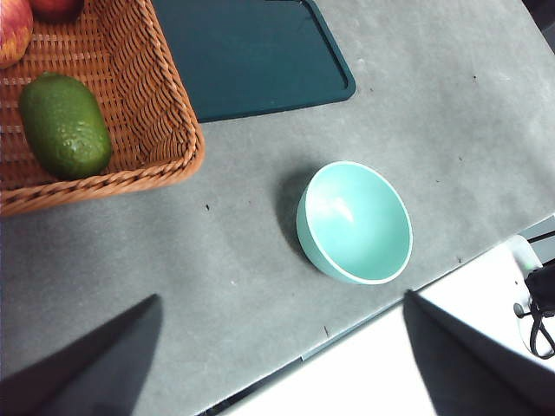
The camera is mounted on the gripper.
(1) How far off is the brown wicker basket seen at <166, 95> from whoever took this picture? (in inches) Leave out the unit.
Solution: 12.5
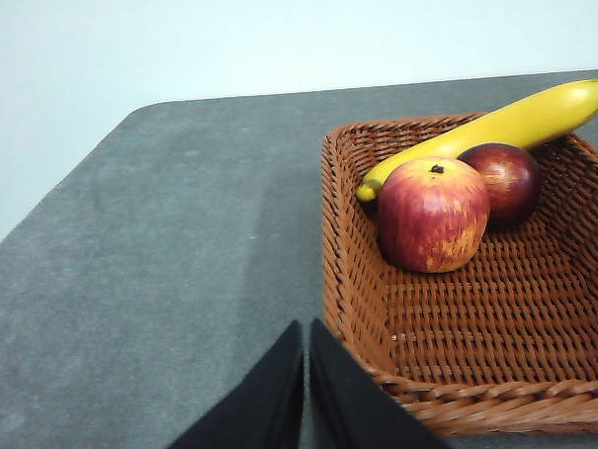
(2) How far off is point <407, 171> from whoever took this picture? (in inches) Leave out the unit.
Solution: 11.2
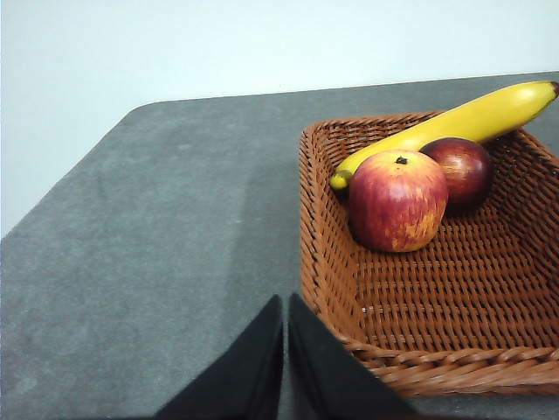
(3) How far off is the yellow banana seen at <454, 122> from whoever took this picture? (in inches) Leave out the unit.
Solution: 13.5
